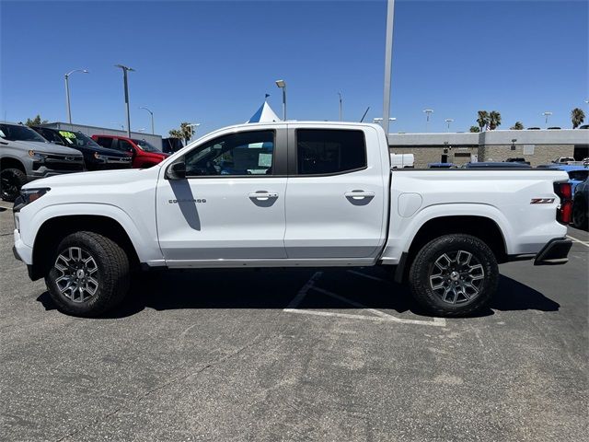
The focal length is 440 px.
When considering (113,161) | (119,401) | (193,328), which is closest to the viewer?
(119,401)

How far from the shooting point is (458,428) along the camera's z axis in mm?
2723

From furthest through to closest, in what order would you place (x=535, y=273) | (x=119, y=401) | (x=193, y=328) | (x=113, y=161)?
1. (x=113, y=161)
2. (x=535, y=273)
3. (x=193, y=328)
4. (x=119, y=401)

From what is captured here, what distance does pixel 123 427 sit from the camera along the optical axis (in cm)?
271

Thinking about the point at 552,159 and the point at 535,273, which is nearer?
the point at 535,273

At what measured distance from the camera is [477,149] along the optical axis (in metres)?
47.5

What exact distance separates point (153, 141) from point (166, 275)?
34.7m

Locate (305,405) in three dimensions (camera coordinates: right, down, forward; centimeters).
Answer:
(7, 124, 296)

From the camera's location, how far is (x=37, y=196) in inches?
174

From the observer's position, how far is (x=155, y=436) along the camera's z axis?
2635 millimetres

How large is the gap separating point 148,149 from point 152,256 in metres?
16.1

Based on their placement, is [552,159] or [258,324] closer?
[258,324]

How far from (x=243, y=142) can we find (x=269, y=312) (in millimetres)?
1801

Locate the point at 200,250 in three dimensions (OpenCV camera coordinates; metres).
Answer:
(-0.94, 0.29, 4.40)

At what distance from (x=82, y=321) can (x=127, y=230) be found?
1030 millimetres

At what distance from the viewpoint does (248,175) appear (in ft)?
14.5

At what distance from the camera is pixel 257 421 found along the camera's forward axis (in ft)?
9.14

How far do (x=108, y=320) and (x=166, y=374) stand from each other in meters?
1.42

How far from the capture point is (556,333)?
4191 millimetres

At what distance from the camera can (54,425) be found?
2730 millimetres

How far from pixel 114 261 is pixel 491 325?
12.4 feet

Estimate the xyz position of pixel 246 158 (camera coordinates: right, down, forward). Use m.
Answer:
(-0.49, -0.63, 4.48)

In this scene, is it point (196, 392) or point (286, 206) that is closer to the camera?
point (196, 392)
